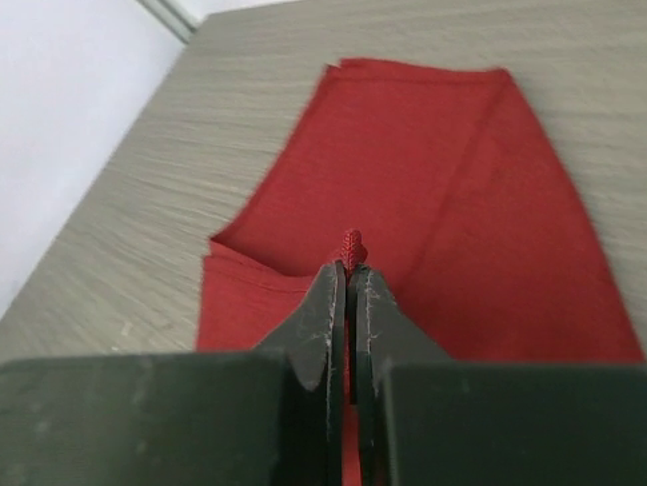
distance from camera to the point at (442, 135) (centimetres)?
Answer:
32.5 centimeters.
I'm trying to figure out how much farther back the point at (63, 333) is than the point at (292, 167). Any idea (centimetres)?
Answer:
9.8 centimeters.
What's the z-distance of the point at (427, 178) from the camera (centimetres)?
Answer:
31.6 centimeters.
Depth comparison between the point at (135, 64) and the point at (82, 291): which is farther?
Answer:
The point at (135, 64).
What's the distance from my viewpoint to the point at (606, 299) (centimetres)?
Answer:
21.7 centimeters.
